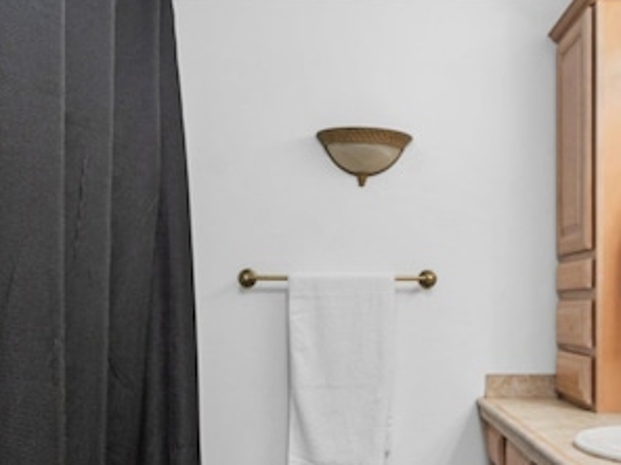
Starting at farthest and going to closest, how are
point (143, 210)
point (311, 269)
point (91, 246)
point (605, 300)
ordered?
point (311, 269) > point (605, 300) > point (143, 210) > point (91, 246)

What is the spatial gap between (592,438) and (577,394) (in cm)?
61

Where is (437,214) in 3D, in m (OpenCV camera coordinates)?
(0.44, -0.06, 2.69)

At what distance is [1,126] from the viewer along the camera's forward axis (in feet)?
4.09

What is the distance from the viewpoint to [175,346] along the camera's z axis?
6.64 ft

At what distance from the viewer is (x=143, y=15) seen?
6.67 ft

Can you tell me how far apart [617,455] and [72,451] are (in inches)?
41.4

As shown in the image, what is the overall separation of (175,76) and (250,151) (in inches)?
22.7

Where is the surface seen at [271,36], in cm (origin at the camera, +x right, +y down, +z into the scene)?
(-12, -66, 278)

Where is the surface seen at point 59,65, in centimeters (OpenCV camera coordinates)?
(-41, -27, 140)

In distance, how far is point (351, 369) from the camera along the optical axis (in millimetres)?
2611

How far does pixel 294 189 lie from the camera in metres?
2.73

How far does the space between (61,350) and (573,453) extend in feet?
3.44

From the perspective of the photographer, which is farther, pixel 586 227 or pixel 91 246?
pixel 586 227

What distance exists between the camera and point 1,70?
125 cm

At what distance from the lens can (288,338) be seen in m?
2.68

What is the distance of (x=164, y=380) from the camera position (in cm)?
200

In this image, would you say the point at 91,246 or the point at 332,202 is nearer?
the point at 91,246

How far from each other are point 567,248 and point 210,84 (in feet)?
4.32

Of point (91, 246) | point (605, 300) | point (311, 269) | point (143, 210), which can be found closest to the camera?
point (91, 246)

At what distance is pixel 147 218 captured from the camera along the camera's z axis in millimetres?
1962

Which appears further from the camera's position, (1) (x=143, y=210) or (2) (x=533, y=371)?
(2) (x=533, y=371)

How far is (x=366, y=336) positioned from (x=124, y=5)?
4.11 ft
